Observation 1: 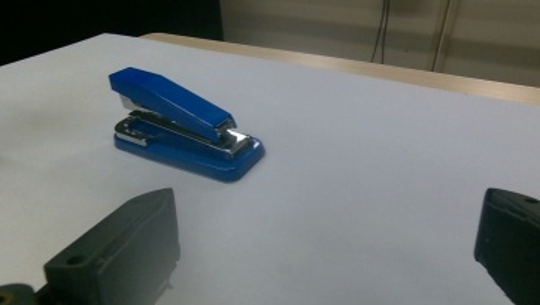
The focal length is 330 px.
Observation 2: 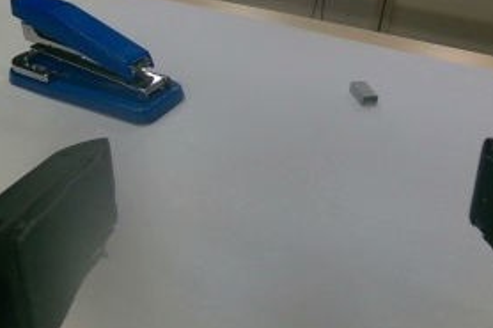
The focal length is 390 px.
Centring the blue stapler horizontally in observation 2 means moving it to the right.
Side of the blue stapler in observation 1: left.
